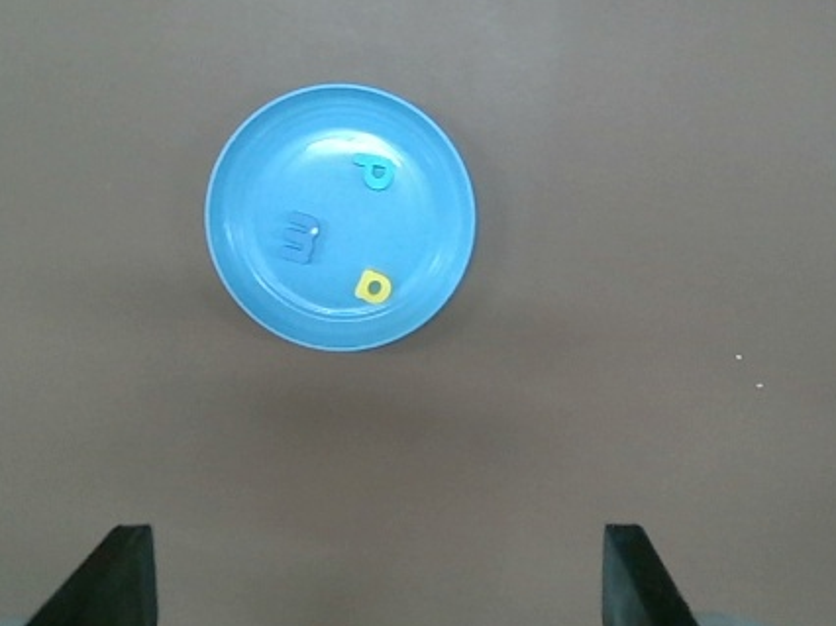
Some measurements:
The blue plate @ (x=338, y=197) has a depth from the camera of 57.5cm.
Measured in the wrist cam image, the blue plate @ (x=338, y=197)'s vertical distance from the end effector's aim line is 6.9cm up.
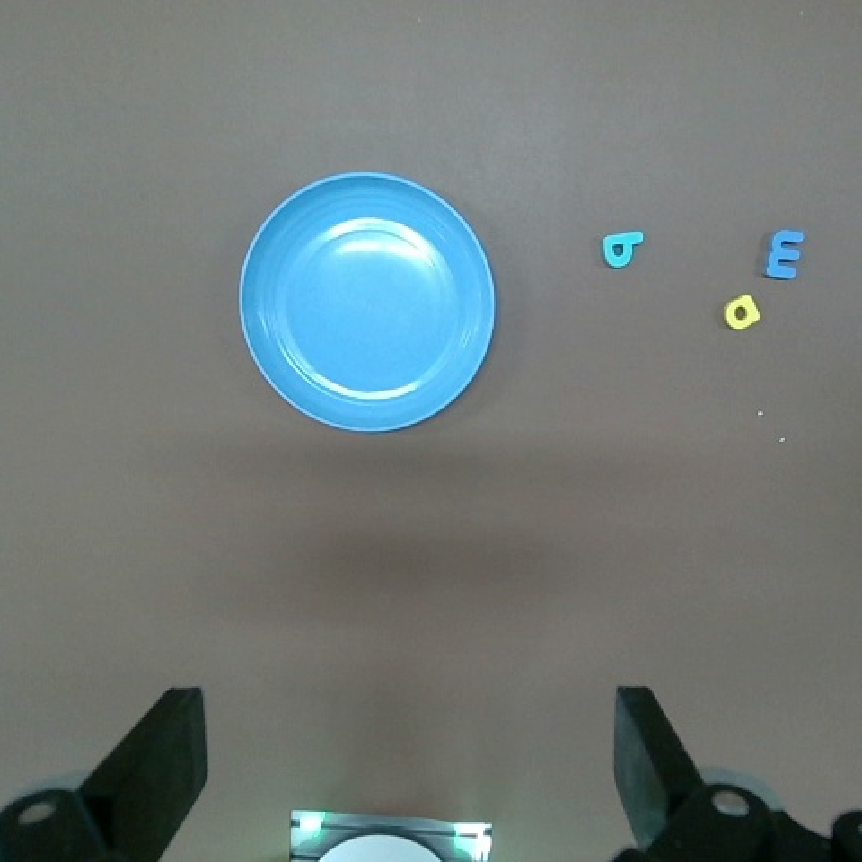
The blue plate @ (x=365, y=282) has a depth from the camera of 55.1cm.
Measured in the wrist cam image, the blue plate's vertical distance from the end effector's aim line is 15.1cm up.
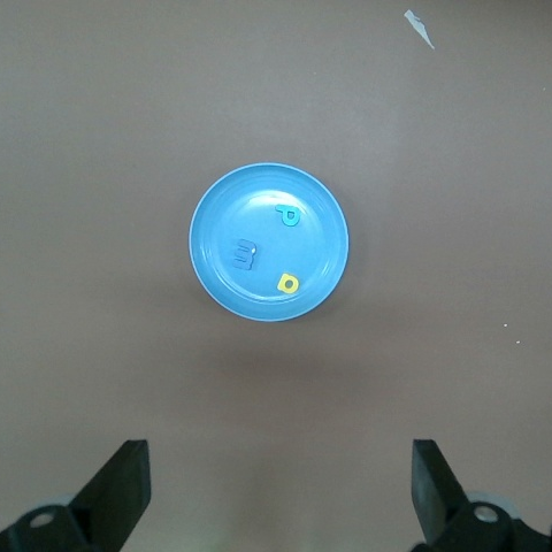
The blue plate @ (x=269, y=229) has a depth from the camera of 56.8cm.
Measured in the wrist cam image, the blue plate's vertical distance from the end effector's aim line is 9.2cm up.
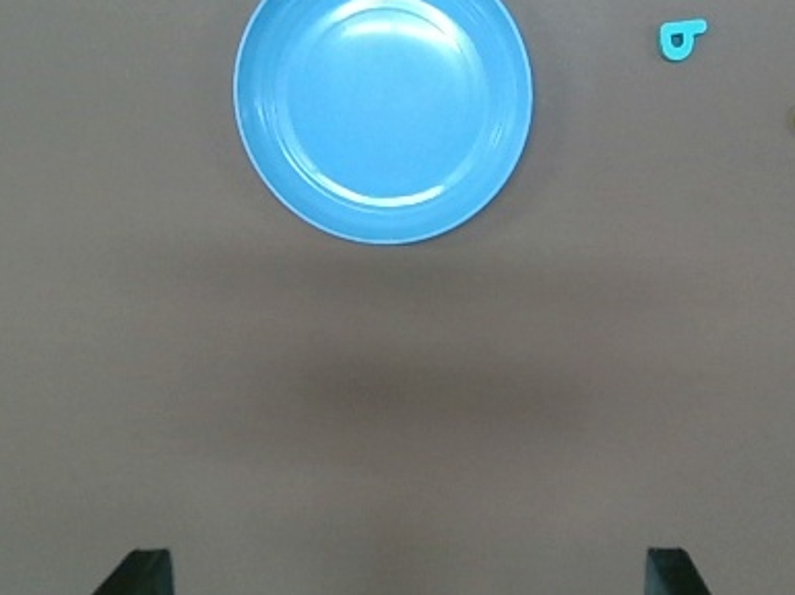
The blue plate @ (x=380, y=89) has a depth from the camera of 54.5cm.
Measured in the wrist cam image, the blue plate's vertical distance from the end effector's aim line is 14.6cm up.
